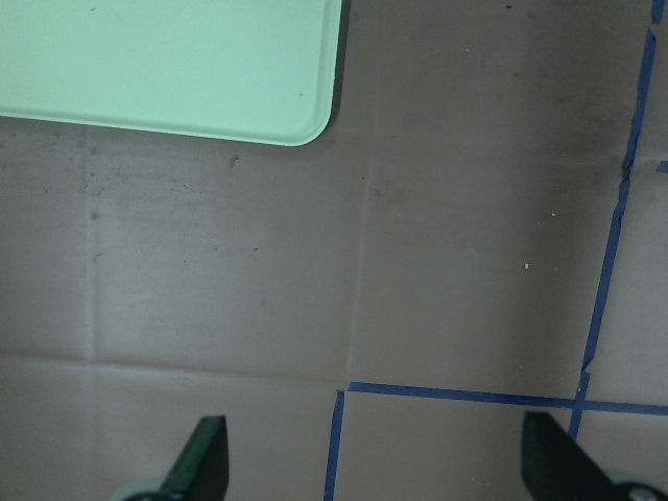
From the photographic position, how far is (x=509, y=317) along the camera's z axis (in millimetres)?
459

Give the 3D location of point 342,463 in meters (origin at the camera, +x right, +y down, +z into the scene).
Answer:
(0.008, 0.214, 0.489)

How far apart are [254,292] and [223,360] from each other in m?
0.07

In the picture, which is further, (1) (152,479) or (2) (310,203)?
(1) (152,479)

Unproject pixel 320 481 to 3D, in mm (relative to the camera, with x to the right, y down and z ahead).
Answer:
(-15, 233, 492)

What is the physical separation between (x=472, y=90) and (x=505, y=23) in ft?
0.20

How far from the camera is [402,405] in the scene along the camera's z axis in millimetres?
476

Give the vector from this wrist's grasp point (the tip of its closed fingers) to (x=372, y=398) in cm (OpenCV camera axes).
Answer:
(2.4, 8.5, 31.4)

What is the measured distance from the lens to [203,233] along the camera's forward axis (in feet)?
1.45

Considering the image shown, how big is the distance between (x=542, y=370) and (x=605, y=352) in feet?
0.21

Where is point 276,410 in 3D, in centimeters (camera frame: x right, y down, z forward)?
(-5.8, 15.6, 47.6)

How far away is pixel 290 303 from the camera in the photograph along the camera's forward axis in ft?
1.49

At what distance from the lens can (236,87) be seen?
41.6 centimetres

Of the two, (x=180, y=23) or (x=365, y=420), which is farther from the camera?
(x=365, y=420)

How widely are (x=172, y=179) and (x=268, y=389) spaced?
219mm

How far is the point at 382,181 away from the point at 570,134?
170 mm

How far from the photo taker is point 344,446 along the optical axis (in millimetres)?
485

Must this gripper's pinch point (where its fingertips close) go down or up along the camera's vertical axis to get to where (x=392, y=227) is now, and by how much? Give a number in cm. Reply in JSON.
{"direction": "up", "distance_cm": 8.1}

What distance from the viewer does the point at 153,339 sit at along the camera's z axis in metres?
0.46

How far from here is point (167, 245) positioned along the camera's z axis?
444mm

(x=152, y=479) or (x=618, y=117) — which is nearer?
(x=618, y=117)

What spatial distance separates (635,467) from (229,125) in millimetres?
522

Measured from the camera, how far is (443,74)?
0.42 metres

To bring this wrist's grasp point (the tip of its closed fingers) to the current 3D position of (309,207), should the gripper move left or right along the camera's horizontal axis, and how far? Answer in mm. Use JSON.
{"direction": "left", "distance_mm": 36}

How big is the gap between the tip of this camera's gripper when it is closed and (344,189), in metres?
0.30
